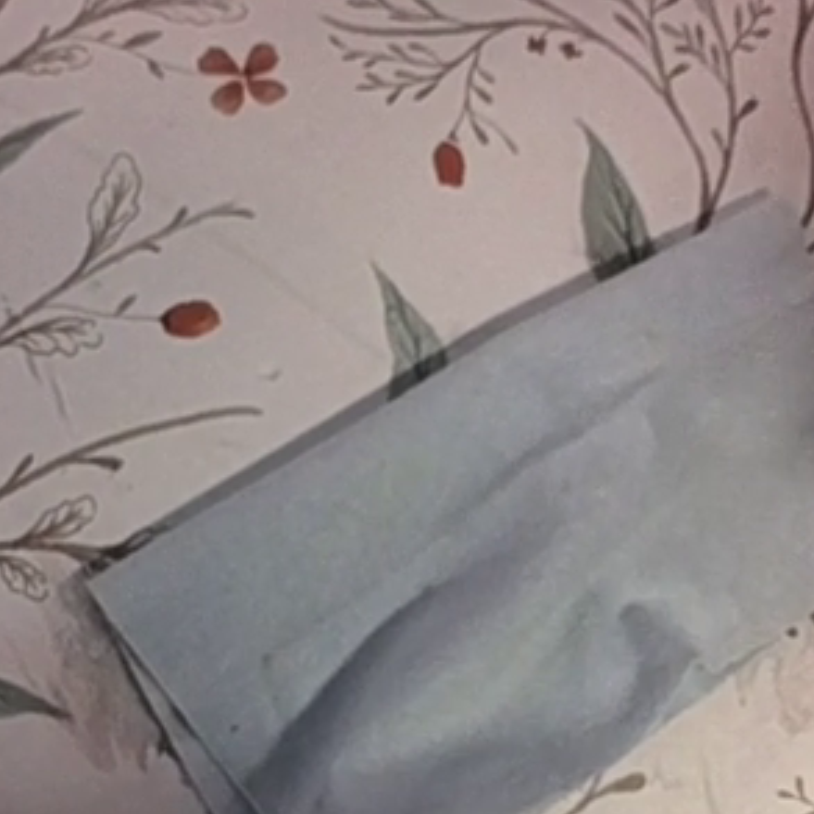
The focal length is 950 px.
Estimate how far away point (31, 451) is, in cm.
12.8
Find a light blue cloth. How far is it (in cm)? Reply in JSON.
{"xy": [429, 623], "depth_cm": 13.5}
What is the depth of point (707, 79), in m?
0.16
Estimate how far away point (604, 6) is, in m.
0.16
